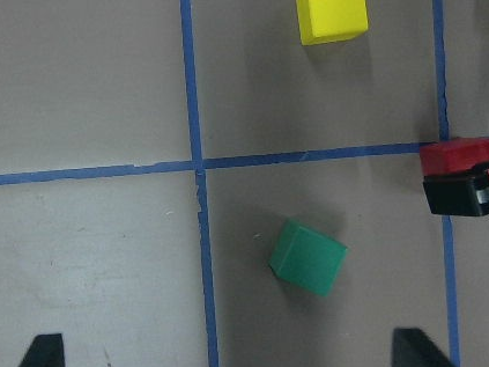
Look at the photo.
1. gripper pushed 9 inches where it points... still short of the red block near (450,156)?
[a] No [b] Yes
b
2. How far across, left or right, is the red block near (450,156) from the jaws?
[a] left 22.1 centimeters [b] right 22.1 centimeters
b
